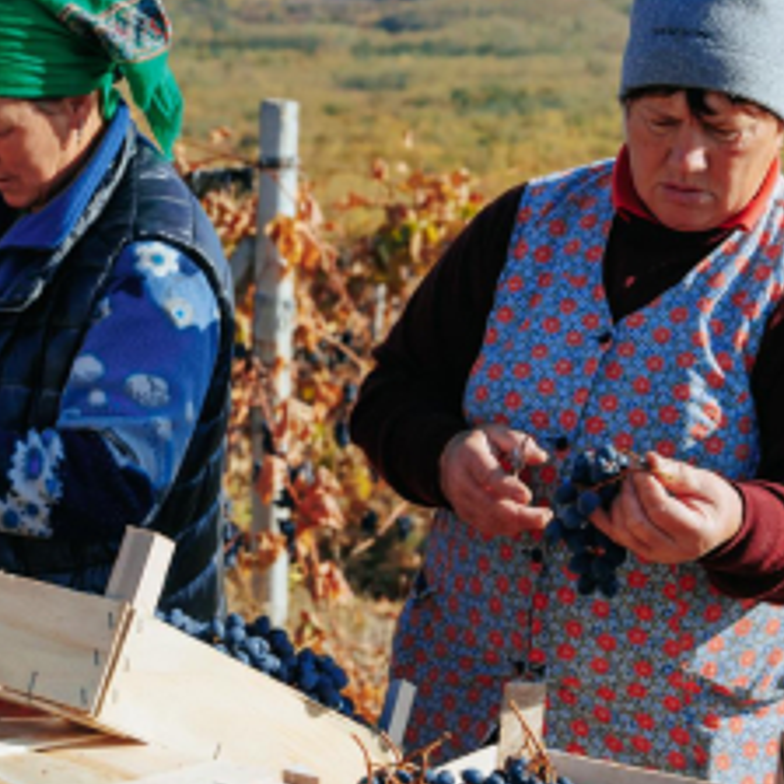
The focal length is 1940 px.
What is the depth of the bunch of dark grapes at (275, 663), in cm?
240.2
